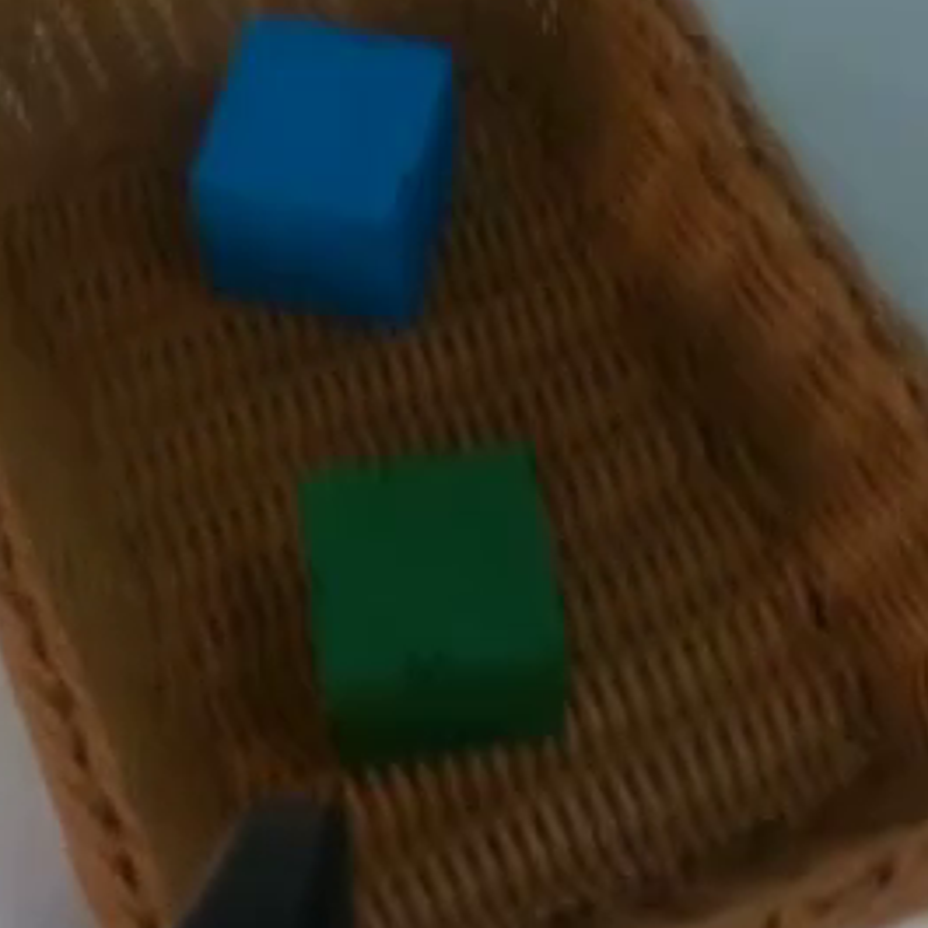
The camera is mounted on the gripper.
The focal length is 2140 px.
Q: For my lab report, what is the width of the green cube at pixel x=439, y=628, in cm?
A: 4.8 cm
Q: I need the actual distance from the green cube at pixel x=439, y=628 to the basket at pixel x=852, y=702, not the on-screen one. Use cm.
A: 10.2 cm
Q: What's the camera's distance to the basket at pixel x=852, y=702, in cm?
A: 46.3 cm
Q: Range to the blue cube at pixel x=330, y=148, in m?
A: 0.479 m
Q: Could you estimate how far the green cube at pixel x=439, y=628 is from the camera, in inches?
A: 16.5 in
